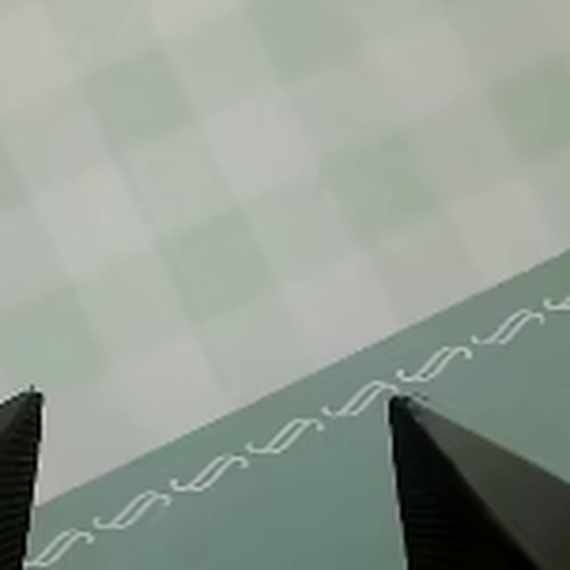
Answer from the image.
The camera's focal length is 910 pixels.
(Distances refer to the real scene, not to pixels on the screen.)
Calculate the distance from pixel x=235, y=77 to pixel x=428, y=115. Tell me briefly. I get 8.5 centimetres.
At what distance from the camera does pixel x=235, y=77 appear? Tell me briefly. I'd say 39.0 centimetres.
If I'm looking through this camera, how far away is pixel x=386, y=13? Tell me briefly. Around 40.1 centimetres.
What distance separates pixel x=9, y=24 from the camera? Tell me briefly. 38.2 centimetres.
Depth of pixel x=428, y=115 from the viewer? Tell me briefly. It's roughly 39.8 centimetres from the lens.
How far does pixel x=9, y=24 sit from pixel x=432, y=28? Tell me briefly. I get 18.3 centimetres.
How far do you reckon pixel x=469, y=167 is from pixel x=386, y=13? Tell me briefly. Around 7.7 centimetres.
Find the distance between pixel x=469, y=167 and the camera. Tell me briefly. Depth: 39.8 centimetres.
